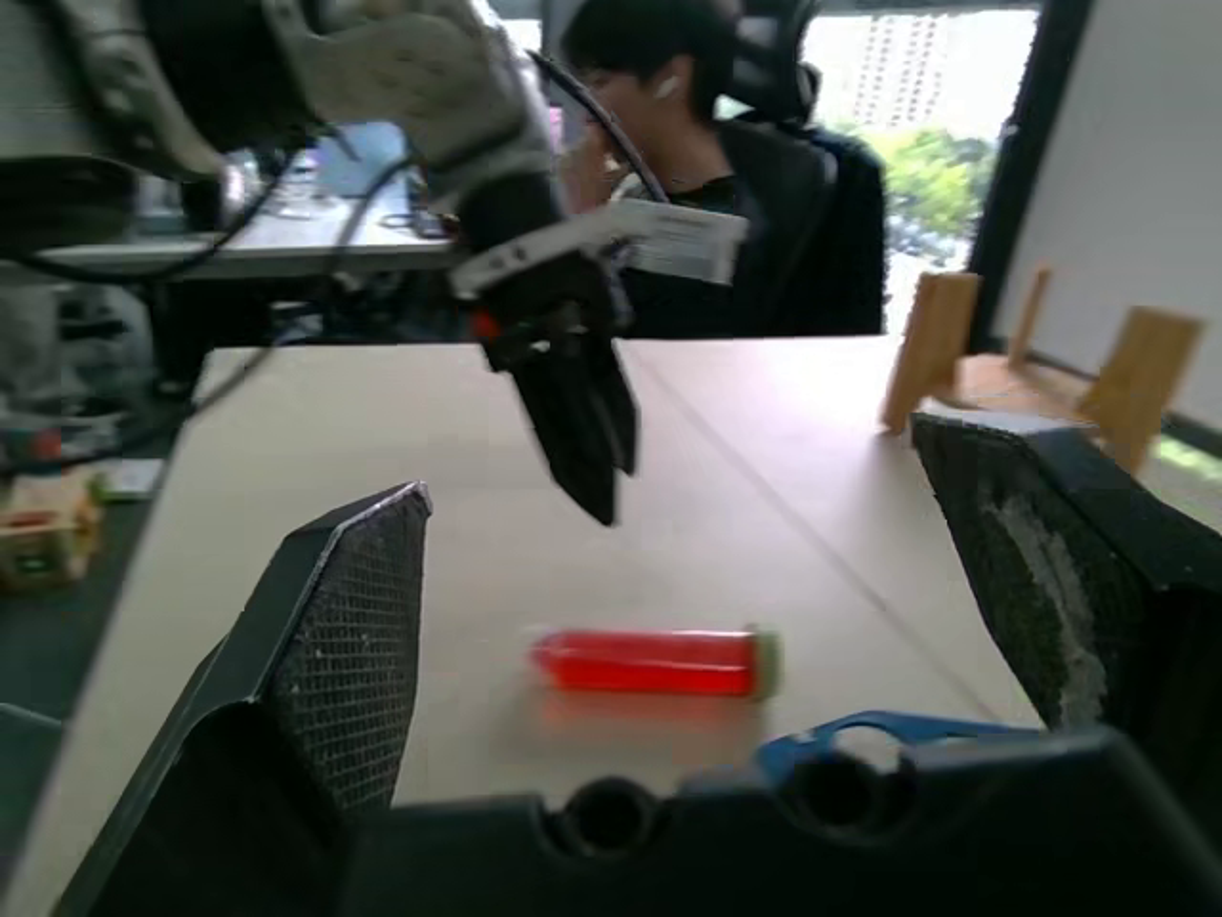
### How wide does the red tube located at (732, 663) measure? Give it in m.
Around 0.025 metres, I'd say.

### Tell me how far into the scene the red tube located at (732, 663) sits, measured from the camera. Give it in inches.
12.5 inches.

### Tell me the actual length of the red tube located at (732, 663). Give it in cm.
Around 10.3 centimetres, longest side.

